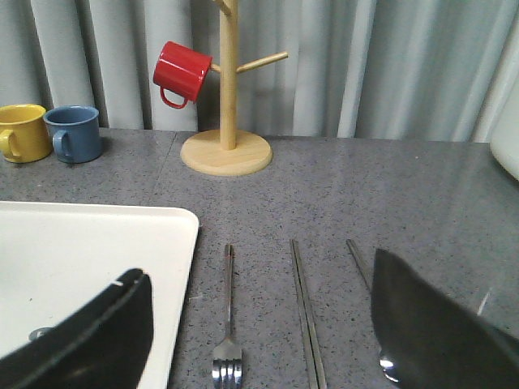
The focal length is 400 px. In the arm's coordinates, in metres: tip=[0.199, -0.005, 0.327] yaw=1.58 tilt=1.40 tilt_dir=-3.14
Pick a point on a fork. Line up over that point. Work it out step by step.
Fork: pixel (225, 352)
Where the gripper would land: below the image
Offset right in the image ≈ -0.034 m
Offset up in the image ≈ 0.140 m
Image right, in the arm's axes = (cos(yaw), sin(yaw)) = (cos(1.58), sin(1.58)) = (-0.009, 1.000)
Image up, in the arm's axes = (-sin(yaw), cos(yaw)) = (-1.000, -0.009)
Move = offset right × image right + offset up × image up = -0.034 × (-0.009, 1.000) + 0.140 × (-1.000, -0.009) = (-0.140, -0.035) m
New position = tip + move = (0.199, -0.005) + (-0.140, -0.035) = (0.059, -0.040) m
Length of the move = √((-0.140)² + (-0.035)²) = 0.144 m
Lined up before the move (within 0.02 m)? 0.144 ≥ 0.02, so no
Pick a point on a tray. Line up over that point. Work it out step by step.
Tray: pixel (63, 251)
Where the gripper would land: below the image
Offset right in the image ≈ -0.219 m
Offset up in the image ≈ 0.259 m
Image right, in the arm's axes = (cos(yaw), sin(yaw)) = (cos(1.58), sin(1.58)) = (-0.009, 1.000)
Image up, in the arm's axes = (-sin(yaw), cos(yaw)) = (-1.000, -0.009)
Move = offset right × image right + offset up × image up = -0.219 × (-0.009, 1.000) + 0.259 × (-1.000, -0.009) = (-0.257, -0.221) m
New position = tip + move = (0.199, -0.005) + (-0.257, -0.221) = (-0.058, -0.226) m
Length of the move = √((-0.257)² + (-0.221)²) = 0.339 m
Lined up before the move (within 0.02 m)? 0.339 ≥ 0.02, so no
